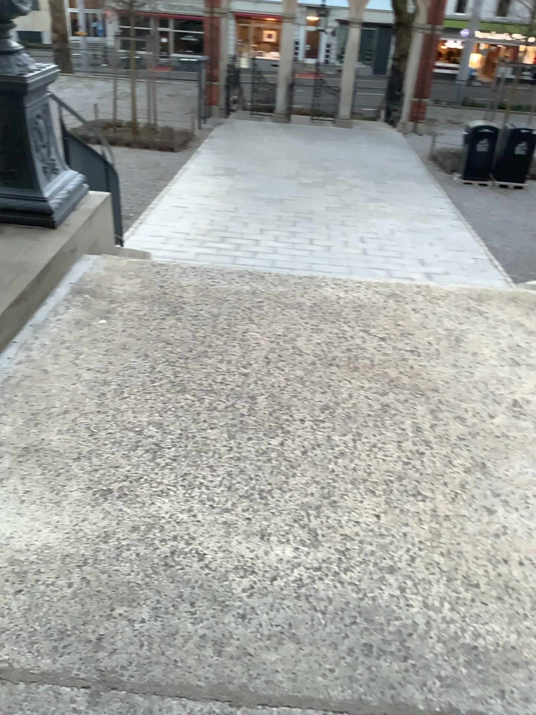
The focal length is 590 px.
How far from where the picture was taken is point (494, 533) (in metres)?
1.83

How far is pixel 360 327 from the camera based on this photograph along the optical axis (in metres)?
2.92

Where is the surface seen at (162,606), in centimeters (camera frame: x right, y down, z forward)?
(-27, 67, 153)

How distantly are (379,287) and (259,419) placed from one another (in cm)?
144

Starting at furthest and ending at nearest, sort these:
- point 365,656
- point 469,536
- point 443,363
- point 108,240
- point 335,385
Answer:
point 108,240, point 443,363, point 335,385, point 469,536, point 365,656

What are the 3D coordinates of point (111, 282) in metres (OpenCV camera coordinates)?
(-0.84, -0.37, 3.19)

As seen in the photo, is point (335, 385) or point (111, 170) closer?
point (335, 385)

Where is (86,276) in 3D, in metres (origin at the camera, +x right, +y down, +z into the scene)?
(-0.99, -0.40, 3.25)

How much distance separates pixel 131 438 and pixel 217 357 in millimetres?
629

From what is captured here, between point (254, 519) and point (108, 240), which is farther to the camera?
point (108, 240)

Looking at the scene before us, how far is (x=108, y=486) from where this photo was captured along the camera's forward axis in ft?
6.19

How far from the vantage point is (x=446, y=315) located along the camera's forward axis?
3078mm

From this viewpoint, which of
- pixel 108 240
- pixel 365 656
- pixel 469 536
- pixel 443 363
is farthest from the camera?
pixel 108 240

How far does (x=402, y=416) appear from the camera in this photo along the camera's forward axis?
2307 mm

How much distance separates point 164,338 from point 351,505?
4.05ft

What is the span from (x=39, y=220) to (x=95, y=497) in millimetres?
1992

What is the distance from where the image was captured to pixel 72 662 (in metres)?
1.40

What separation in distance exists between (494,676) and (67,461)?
140cm

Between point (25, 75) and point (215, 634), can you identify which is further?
point (25, 75)

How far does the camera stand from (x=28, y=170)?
3238 millimetres

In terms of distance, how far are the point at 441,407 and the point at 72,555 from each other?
4.85 ft

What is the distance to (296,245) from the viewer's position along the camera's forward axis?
4070 millimetres

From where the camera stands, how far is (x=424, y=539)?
5.86 ft
